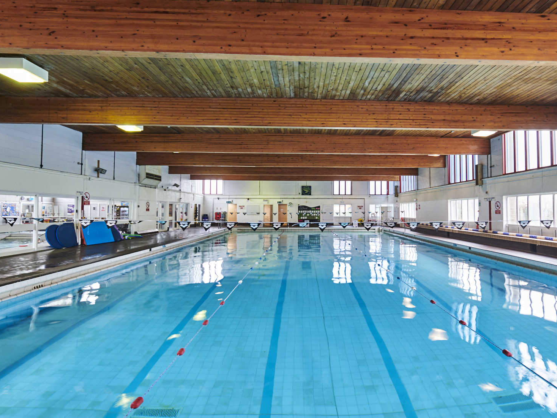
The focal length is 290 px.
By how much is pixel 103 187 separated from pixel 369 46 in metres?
11.0

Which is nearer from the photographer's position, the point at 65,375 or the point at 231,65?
the point at 65,375

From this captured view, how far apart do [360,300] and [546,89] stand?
231 inches

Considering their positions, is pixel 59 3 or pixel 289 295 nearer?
pixel 59 3

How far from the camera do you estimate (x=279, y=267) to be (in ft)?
24.7

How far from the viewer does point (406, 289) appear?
205 inches

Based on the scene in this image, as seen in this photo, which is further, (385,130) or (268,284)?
(385,130)

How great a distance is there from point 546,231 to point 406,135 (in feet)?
16.5

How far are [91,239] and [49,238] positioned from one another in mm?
1147

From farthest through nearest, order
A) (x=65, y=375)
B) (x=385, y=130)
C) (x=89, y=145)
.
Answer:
(x=89, y=145) > (x=385, y=130) > (x=65, y=375)

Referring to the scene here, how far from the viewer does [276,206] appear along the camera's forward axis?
79.4 ft

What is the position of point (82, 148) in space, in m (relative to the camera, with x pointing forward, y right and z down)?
(10.25, -6.38, -2.00)

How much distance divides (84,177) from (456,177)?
588 inches

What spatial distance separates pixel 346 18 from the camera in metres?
3.48

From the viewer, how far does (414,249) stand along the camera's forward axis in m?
10.5

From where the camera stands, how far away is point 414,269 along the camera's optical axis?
693 cm

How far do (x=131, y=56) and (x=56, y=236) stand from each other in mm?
7771

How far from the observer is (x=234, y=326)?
3884mm

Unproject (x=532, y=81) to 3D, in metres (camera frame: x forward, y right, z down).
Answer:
(4.97, 4.90, -2.45)

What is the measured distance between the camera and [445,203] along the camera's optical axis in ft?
43.7

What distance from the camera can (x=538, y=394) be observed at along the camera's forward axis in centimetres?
217

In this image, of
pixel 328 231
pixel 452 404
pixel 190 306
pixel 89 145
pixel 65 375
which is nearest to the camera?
pixel 452 404

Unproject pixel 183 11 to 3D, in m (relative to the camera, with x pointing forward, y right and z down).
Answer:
(3.61, -1.12, -2.40)
